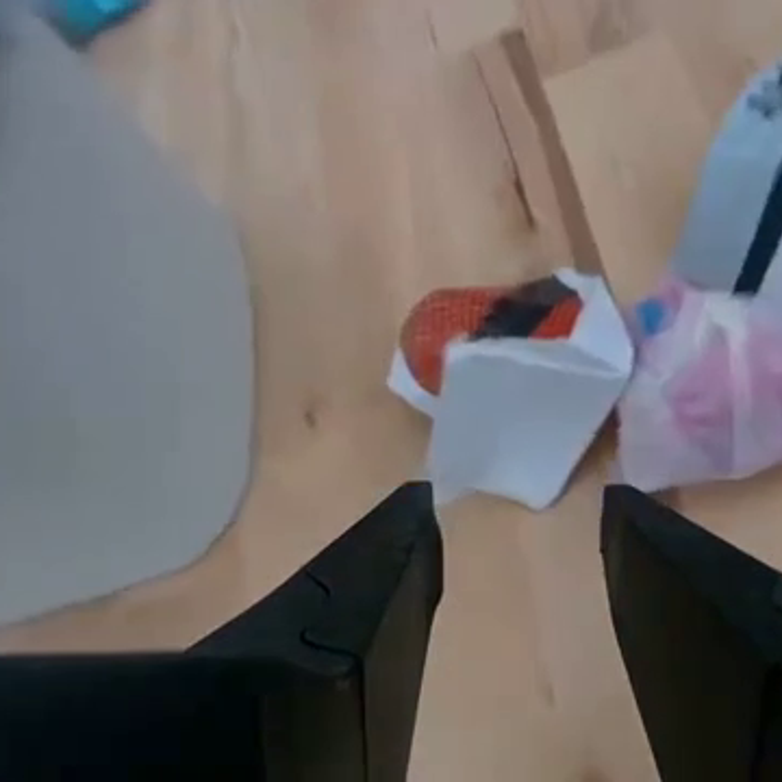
If a cloth is pulled across the picture starting from the left edge, which gets covered first: the pink wad or the red-and-white wrapper? Format: JSON
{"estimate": "the red-and-white wrapper"}
Would a leftward swipe starting at the pink wad, as seen by the camera, head toward the red-and-white wrapper? Format: JSON
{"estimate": "yes"}
